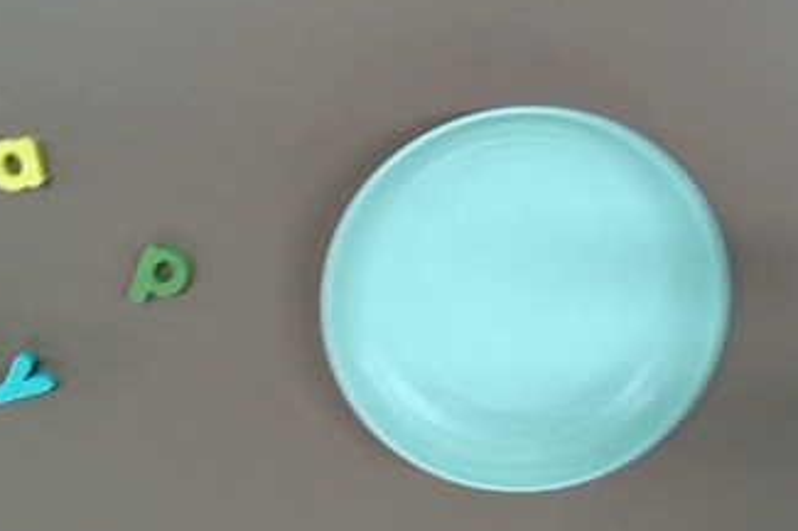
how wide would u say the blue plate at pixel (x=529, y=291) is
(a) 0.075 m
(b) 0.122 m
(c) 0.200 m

c

